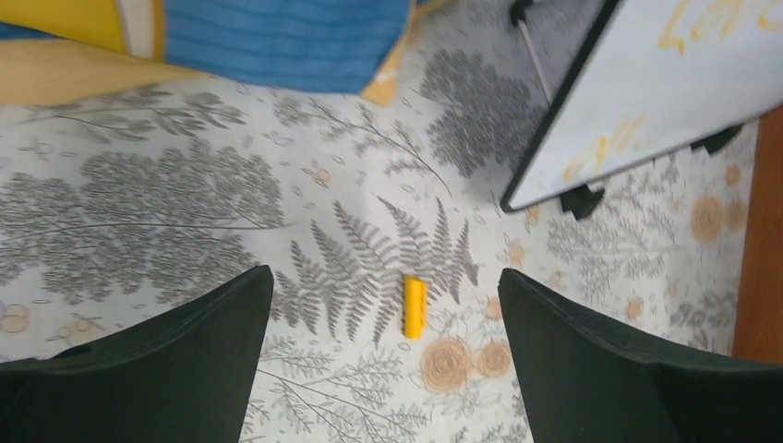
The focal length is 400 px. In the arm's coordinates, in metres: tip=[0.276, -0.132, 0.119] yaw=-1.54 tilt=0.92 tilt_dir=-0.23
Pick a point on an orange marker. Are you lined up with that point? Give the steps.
Orange marker: pixel (415, 285)
Spot straight below the gripper: (333, 254)
Gap right in the picture ≈ 0.053 m
Gap up in the picture ≈ -0.022 m
Picture right, in the arm's axes = (cos(yaw), sin(yaw)) = (cos(-1.54), sin(-1.54)) = (0.031, -1.000)
Picture up, in the arm's axes = (-sin(yaw), cos(yaw)) = (1.000, 0.031)
Move = gap right × picture right + gap up × picture up = 0.053 × (0.031, -1.000) + (-0.022) × (1.000, 0.031) = (-0.020, -0.054) m
Goal = tip + move = (0.276, -0.132) + (-0.020, -0.054) = (0.256, -0.186) m
Length of the move = √((-0.020)² + (-0.054)²) = 0.058 m
Lined up (within 0.02 m)? 0.058 ≥ 0.02, so no
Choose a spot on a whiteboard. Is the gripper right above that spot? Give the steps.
Whiteboard: pixel (675, 76)
Spot straight below the gripper: (333, 254)
Gap right in the picture ≈ 0.168 m
Gap up in the picture ≈ 0.101 m
Picture right, in the arm's axes = (cos(yaw), sin(yaw)) = (cos(-1.54), sin(-1.54)) = (0.031, -1.000)
Picture up, in the arm's axes = (-sin(yaw), cos(yaw)) = (1.000, 0.031)
Move = gap right × picture right + gap up × picture up = 0.168 × (0.031, -1.000) + 0.101 × (1.000, 0.031) = (0.106, -0.165) m
Goal = tip + move = (0.276, -0.132) + (0.106, -0.165) = (0.382, -0.297) m
Length of the move = √(0.106² + (-0.165)²) = 0.196 m
Lined up (within 0.02 m)? 0.196 ≥ 0.02, so no
